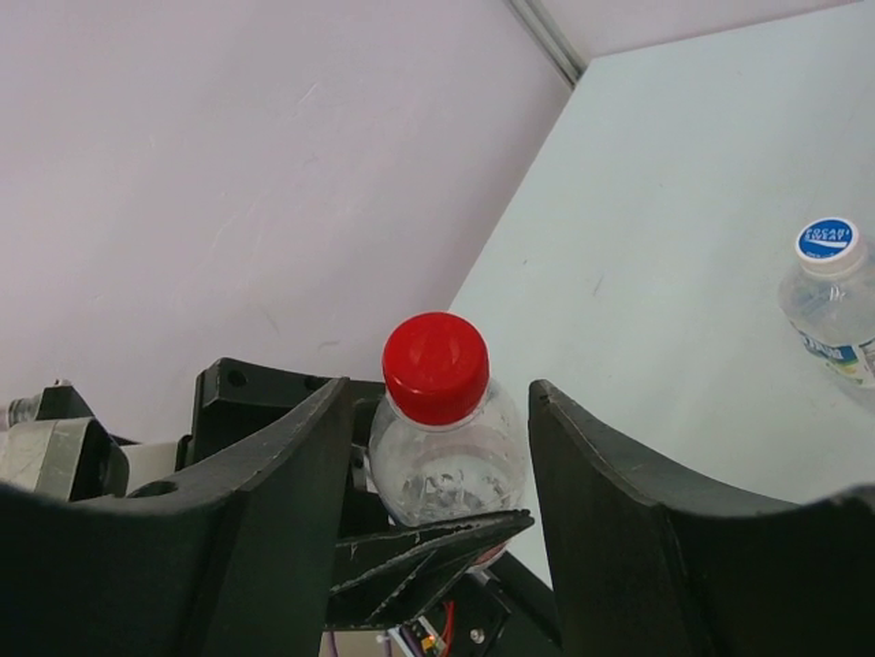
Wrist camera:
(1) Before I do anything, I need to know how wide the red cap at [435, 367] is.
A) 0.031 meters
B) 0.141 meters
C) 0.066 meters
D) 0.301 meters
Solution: A)
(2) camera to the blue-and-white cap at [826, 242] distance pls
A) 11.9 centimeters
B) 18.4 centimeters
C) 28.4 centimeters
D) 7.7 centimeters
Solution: C)
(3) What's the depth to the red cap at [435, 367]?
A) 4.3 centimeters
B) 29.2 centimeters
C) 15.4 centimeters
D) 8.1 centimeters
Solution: C)
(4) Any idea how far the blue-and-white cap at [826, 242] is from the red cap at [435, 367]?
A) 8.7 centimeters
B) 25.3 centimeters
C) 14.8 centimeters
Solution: B)
